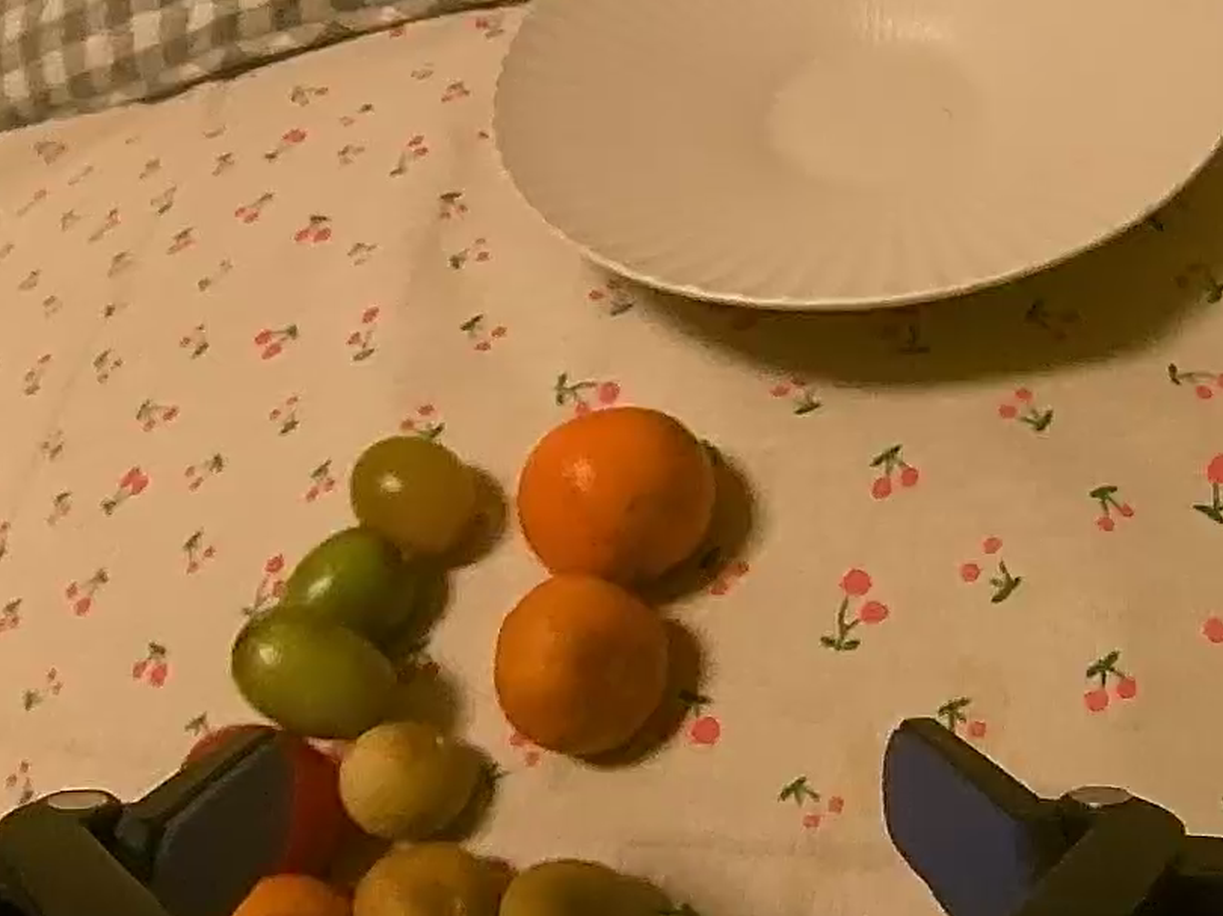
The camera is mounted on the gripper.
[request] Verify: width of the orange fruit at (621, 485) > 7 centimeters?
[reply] No
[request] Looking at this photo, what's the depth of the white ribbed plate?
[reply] It's roughly 31.5 centimeters from the lens.
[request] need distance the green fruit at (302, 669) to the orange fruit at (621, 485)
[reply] My estimate is 7.6 centimeters.
